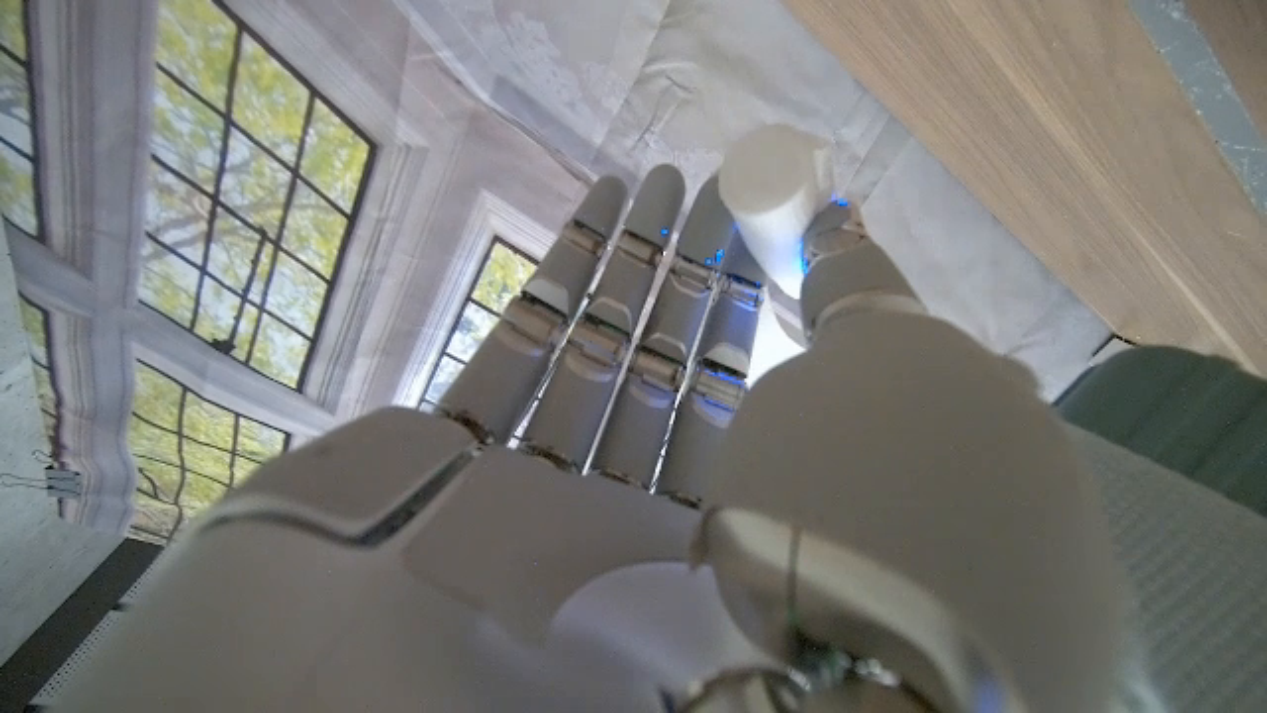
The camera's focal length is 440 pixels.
From this vantage point, how far off is the white bandage roll? Measure in metres. Roughly is fine.
0.10
Could a parallel gripper set to 0.01 m close around the white bandage roll?
No.
